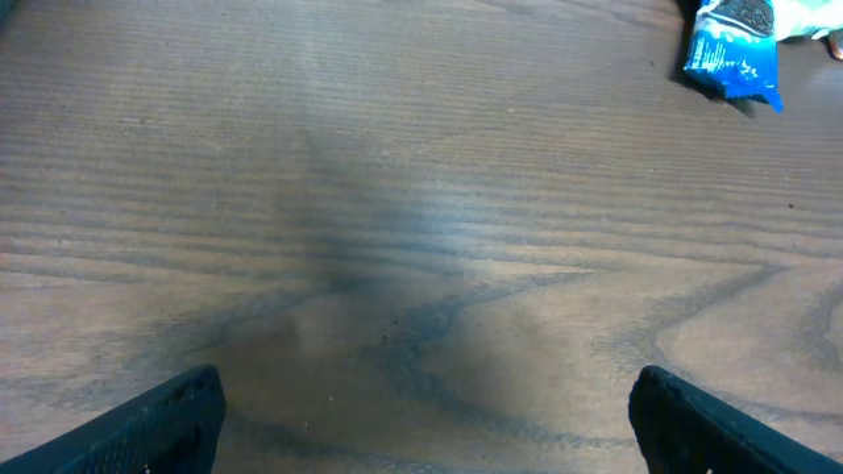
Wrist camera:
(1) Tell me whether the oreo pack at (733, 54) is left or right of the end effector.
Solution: right
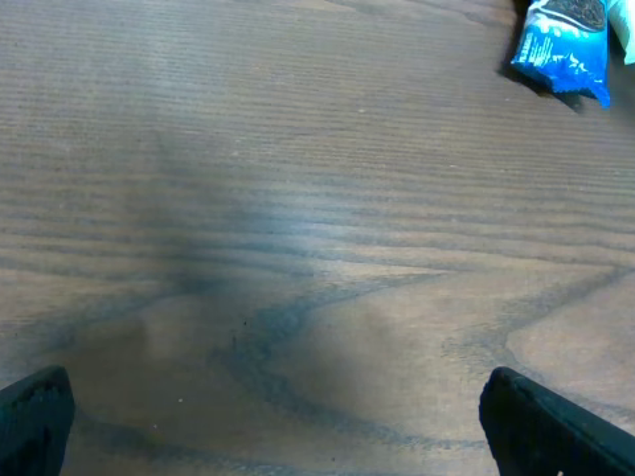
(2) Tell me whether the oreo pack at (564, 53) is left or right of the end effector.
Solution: right
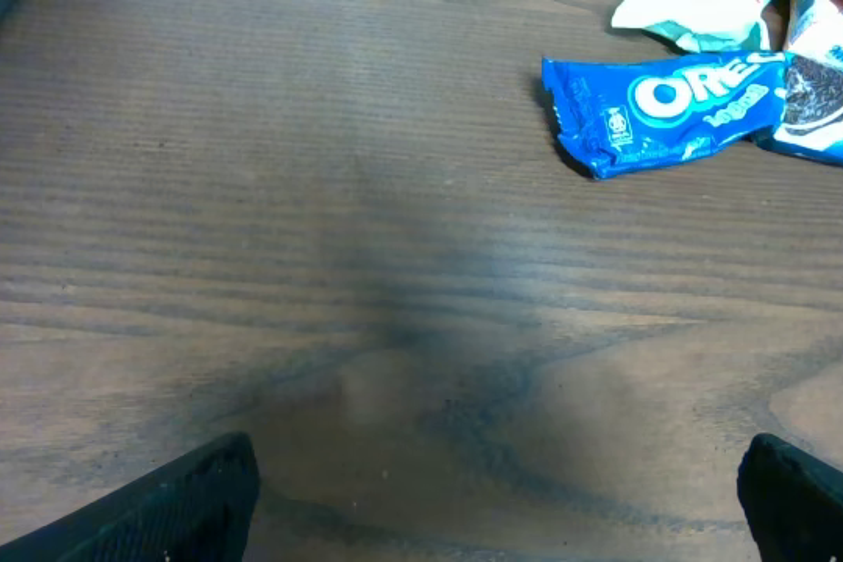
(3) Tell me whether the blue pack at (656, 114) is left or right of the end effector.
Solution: right
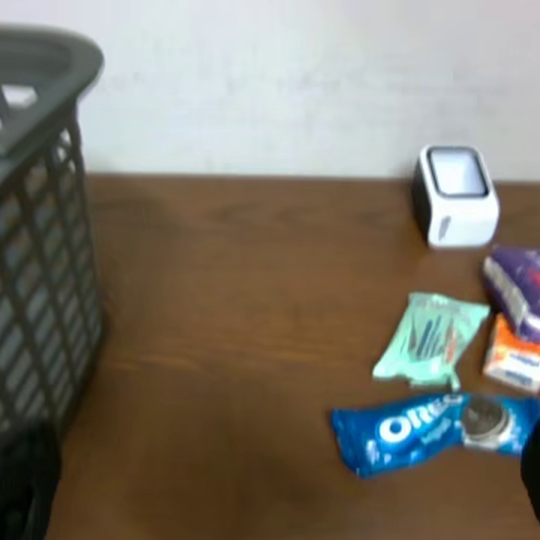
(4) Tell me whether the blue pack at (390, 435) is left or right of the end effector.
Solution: right
